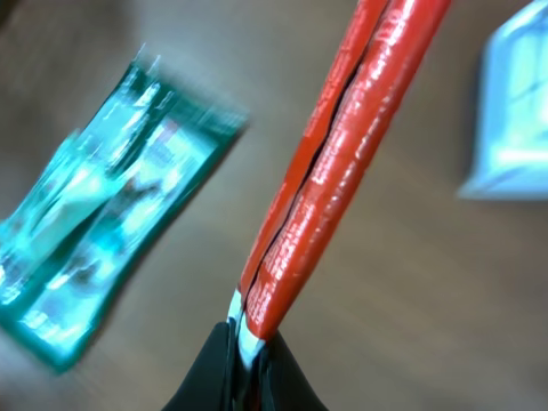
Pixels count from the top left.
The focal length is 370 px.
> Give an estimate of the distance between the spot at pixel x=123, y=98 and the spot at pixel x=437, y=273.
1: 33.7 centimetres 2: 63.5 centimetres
1
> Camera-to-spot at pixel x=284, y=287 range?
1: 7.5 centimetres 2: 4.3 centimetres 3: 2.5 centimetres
1
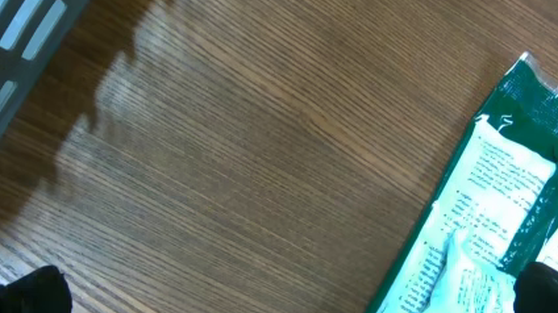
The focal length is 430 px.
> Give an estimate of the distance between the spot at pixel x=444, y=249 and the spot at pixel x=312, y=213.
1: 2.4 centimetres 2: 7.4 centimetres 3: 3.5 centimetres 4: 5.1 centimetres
2
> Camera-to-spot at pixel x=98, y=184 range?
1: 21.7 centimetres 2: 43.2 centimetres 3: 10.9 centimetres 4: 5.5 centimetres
1
